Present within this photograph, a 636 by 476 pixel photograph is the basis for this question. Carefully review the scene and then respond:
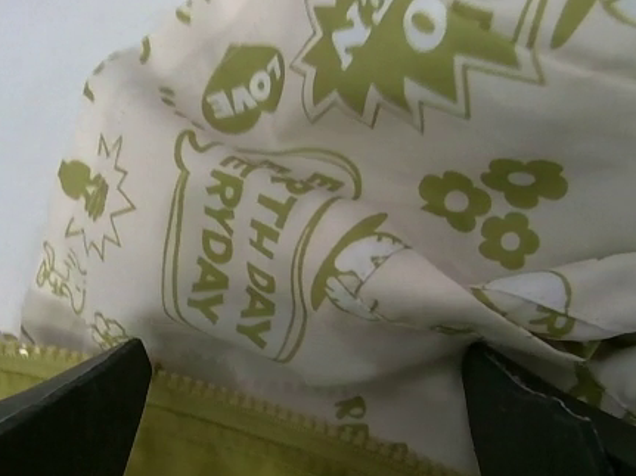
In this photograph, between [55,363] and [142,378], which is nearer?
[142,378]

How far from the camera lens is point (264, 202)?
130mm

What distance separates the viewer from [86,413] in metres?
0.110

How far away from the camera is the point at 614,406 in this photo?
0.364ft

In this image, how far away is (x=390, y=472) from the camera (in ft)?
0.427

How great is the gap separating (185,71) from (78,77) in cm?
5.3

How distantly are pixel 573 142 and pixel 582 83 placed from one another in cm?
1.1

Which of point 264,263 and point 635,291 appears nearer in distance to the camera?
point 635,291

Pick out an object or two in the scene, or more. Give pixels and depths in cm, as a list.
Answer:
- jacket (477, 93): 11.6 cm

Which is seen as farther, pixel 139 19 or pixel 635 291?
pixel 139 19

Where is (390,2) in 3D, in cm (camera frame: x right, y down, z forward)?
(1.5, -5.0, 12.7)

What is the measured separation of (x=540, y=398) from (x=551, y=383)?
0.019 m

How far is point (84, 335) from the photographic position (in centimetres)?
16.4

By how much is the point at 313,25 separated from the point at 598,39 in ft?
0.201

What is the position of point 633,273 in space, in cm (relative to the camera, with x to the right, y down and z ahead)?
(6.0, 0.7, 10.8)

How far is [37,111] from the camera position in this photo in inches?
7.54

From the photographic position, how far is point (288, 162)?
0.454 feet

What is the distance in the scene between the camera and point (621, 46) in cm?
10.5
